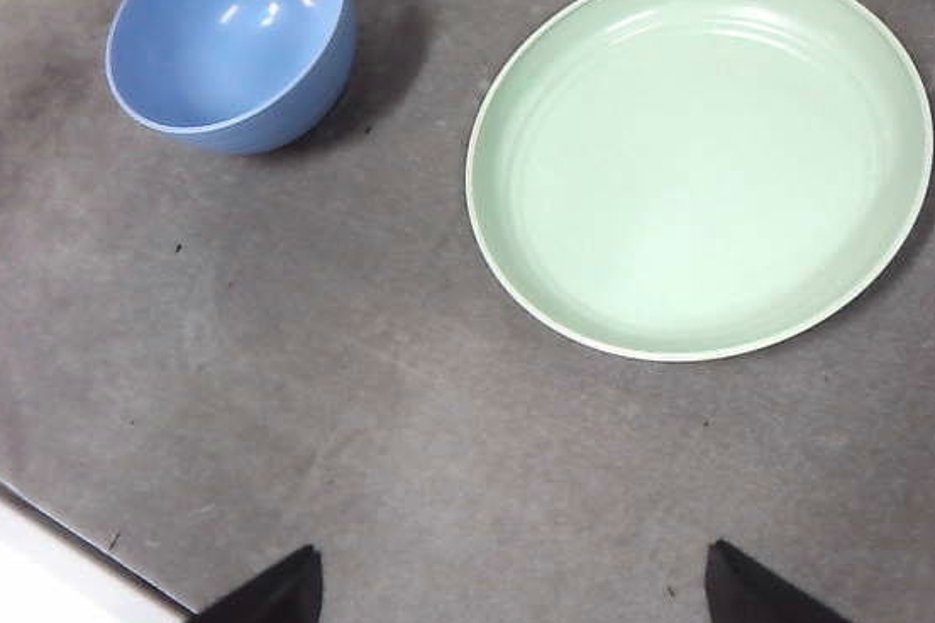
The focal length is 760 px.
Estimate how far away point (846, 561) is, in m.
0.30
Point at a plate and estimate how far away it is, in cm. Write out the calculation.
Position in the image: (700, 158)
Edges: (466, 171), (930, 171)
Apparent span = 930 - 466 = 464 px
Real span ≈ 19.9 cm
Distance = focal length * real span / apparent span = 760 * 19.9 / 464 = 32.6 cm
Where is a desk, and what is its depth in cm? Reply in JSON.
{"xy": [468, 456], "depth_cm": 34.7}
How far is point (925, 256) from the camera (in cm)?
32.7
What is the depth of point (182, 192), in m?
0.43
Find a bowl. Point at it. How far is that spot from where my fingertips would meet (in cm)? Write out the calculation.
Where the fingertips would meet: at (519, 568), depth ≈ 12.3 cm
Bowl: at (229, 56), depth ≈ 44.1 cm
Ahead = object depth - fingertip depth = 44.1 - 12.3 = 31.8 cm
Right of the fingertips ≈ -16.4 cm
Down from the fingertips ≈ -21.9 cm
Straight-line distance = sqrt(ahead^2 + right^2 + down^2) = sqrt(31.8^2 + (-16.4)^2 + (-21.9)^2) = 42.0 cm
